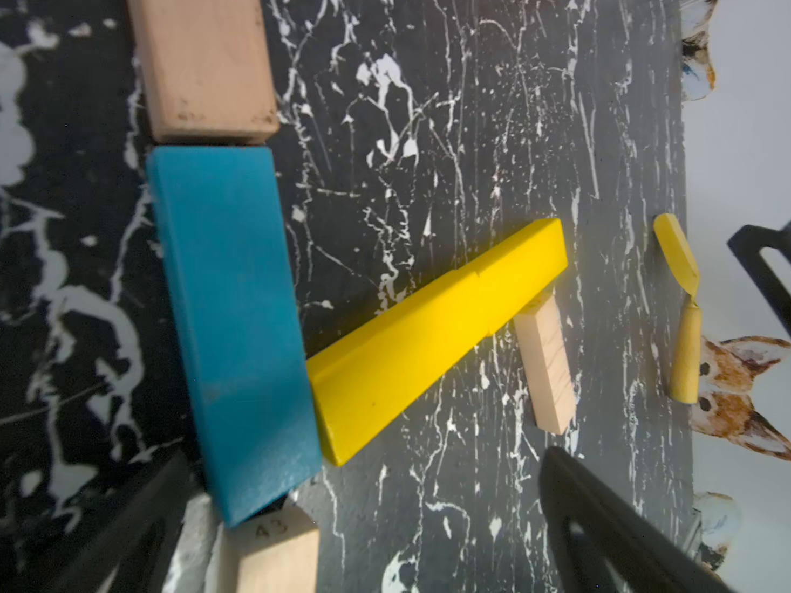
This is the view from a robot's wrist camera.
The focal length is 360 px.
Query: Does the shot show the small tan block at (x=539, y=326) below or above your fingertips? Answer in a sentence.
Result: The small tan block at (x=539, y=326) appears above the fingertips in the shot.
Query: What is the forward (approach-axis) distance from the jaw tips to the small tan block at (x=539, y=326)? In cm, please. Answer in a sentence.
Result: Looking down the gripper's axis, the fingertips are behind the small tan block at (x=539, y=326) by 9.8 centimeters.
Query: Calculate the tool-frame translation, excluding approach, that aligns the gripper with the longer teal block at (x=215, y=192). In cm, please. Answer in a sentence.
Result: To line the gripper up with the longer teal block at (x=215, y=192) in its own frame, it should move 3.7 centimeters left and 6.2 centimeters up.
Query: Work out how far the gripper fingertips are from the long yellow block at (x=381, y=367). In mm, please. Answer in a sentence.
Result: Measured from the fingertips, the long yellow block at (x=381, y=367) is 32 millimeters away.
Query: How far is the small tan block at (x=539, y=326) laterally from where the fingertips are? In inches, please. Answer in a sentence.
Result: The sideways correction needed to align the end effector with the small tan block at (x=539, y=326) is 3.7 inches right.
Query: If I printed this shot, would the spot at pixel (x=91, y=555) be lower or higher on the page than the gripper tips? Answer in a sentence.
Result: In the shot, the spot at pixel (x=91, y=555) appears lower than the gripper tips.
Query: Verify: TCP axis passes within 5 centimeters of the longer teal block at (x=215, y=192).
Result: no
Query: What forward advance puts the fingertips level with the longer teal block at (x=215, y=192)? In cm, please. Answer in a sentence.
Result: Only counting the approach direction, the longer teal block at (x=215, y=192) is forward of the fingertip plane by 2.4 centimeters.
